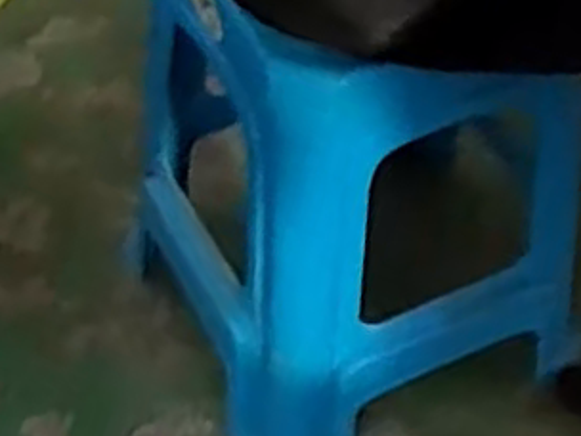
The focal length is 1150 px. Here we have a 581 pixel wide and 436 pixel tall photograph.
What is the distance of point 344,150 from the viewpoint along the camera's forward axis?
0.900 meters

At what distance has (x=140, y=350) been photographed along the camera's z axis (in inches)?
49.77

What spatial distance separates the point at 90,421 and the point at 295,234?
0.396 m

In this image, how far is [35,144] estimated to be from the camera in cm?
148.7

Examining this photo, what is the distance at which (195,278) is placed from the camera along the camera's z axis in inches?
44.23

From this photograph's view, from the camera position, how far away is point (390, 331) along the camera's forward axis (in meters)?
1.067

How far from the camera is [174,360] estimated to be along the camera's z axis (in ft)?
4.089

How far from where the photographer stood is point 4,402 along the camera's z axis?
123.5 centimetres

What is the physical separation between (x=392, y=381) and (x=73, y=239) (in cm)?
46.2

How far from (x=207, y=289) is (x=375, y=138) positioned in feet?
0.912

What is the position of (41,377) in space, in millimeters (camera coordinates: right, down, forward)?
(-271, 175, 1252)

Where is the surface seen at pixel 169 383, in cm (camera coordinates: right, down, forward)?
(-13.0, 17.9, 123.2)

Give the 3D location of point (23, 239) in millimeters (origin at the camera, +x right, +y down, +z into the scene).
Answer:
(-319, 28, 1392)

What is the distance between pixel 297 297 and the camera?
981 millimetres

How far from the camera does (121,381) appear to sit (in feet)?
4.064
